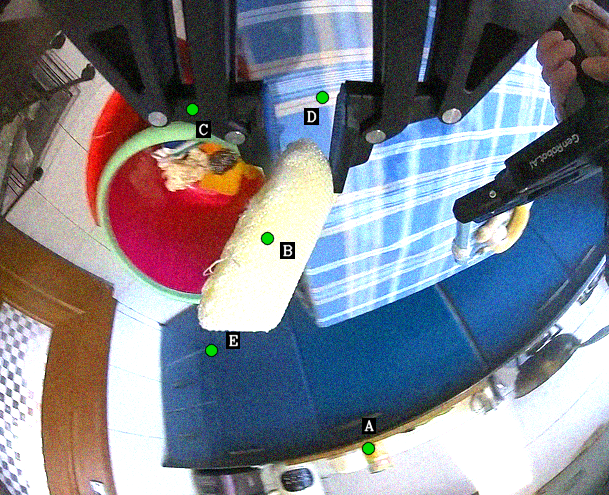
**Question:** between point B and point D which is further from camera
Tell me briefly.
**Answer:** Point D, I'd say.

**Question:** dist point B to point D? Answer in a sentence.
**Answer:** The distance is about 6.5 inches.

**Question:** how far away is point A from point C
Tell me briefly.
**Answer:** Looks like 34.0 inches.

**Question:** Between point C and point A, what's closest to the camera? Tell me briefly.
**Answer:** Closer: point C

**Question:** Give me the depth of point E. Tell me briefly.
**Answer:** 36.6 inches from the camera.

